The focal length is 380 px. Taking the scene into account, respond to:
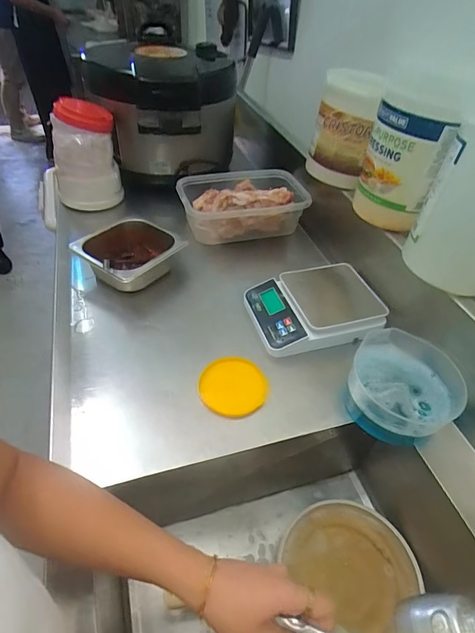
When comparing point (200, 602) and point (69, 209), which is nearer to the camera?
point (200, 602)

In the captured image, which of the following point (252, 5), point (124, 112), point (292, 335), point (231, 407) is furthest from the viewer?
point (252, 5)

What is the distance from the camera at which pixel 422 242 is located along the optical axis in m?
0.536

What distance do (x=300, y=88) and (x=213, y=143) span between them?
542 mm

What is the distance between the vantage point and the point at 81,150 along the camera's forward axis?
31.21 inches

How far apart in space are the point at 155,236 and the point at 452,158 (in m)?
0.527

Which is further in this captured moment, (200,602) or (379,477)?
(379,477)

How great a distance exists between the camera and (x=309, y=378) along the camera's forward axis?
2.056 ft

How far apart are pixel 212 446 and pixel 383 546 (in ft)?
1.058

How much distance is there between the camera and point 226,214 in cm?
78.7

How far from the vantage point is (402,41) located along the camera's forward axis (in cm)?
75.5

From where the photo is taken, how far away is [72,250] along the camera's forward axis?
27.58 inches

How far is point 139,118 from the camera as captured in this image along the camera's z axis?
2.658 ft

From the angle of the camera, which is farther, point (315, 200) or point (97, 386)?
point (315, 200)

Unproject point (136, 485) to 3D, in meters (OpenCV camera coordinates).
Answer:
(-0.130, 0.218, 0.492)

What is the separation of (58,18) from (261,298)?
5.369ft

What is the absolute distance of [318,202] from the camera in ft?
2.839

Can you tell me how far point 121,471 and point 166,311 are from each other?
0.292 meters

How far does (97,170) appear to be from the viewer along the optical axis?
83.8 cm

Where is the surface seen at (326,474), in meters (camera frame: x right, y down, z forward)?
(0.161, 0.287, 0.690)

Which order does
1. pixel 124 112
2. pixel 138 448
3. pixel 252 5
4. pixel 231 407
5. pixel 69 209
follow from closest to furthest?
pixel 138 448 < pixel 231 407 < pixel 124 112 < pixel 69 209 < pixel 252 5

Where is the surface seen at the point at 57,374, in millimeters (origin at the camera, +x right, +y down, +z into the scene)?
(-279, 91, 591)

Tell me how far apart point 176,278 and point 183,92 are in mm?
404
